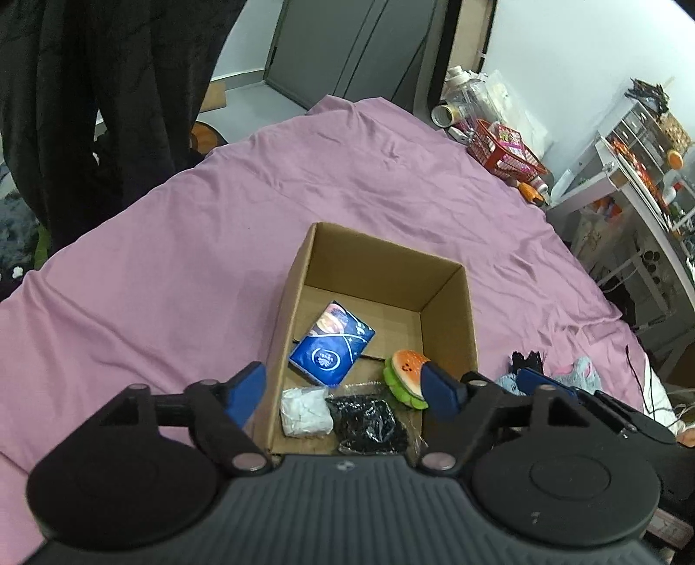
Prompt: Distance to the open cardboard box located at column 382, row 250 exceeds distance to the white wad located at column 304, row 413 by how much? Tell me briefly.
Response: The open cardboard box located at column 382, row 250 is farther by 5.7 centimetres.

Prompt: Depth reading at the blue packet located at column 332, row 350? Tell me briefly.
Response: Looks like 29.1 centimetres.

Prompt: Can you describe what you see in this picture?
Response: My dark gripper with blue-tipped fingers is in front of an open cardboard box on a pinkish-purple sheet, and the box holds a blue packet, a burger-shaped toy, a white bundle and something black in clear plastic, with a red basket and a cluttered white shelf further back.

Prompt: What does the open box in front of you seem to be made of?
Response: Brown cardboard.

